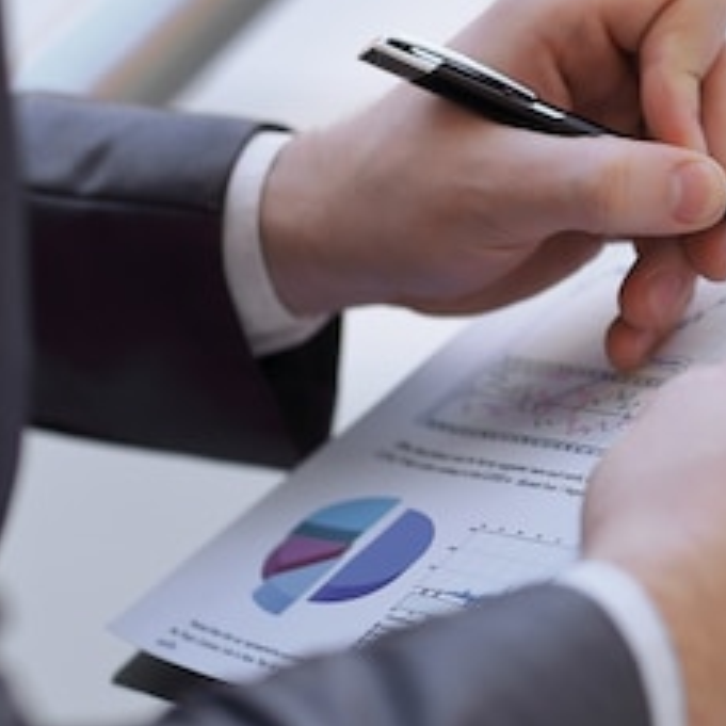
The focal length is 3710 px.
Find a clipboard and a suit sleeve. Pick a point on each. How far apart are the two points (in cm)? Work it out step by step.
Clipboard: at (510, 359), depth ≈ 96.4 cm
Suit sleeve: at (151, 289), depth ≈ 102.0 cm
Difference in the image plane ≈ 10.6 cm
Depth difference = 102.0 − 96.4 = 5.6 cm
Total distance = √(difference in the image plane² + depth difference²) = √(10.6² + 5.6²) = 12.0 cm
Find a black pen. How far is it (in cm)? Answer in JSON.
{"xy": [554, 119], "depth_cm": 93.9}
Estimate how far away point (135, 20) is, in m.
1.213
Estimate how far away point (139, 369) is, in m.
1.032
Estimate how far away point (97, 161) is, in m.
1.029
